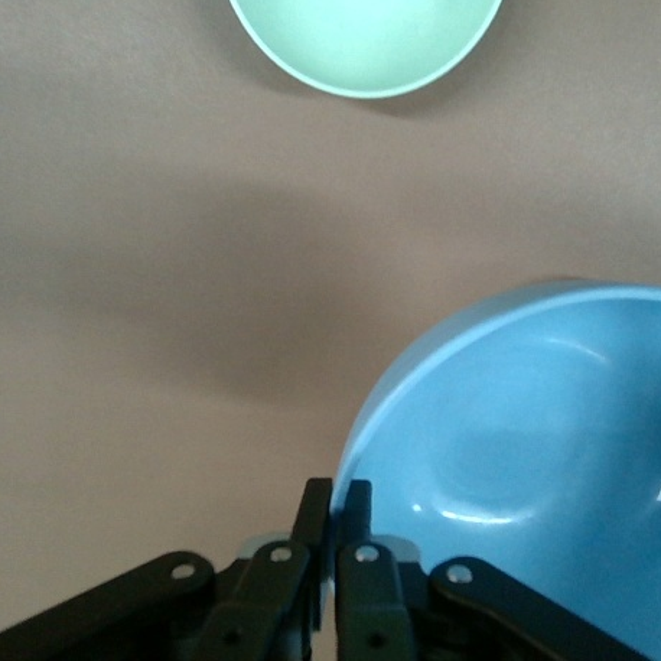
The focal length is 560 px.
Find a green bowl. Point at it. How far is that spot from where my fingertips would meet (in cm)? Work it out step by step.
Where the fingertips would meet: pixel (337, 532), depth ≈ 16.4 cm
Green bowl: pixel (357, 32), depth ≈ 29.8 cm
Ahead = object depth − fingertip depth = 29.8 − 16.4 = 13.4 cm
Right of the fingertips ≈ 0.2 cm
Down from the fingertips ≈ -21.7 cm
Straight-line distance = √(ahead² + right² + down²) = √(13.4² + 0.2² + (-21.7)²) = 25.5 cm
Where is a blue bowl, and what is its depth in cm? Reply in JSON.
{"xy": [609, 440], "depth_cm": 19.3}
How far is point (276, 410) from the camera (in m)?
0.383
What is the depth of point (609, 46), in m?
0.316
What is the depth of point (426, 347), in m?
0.140
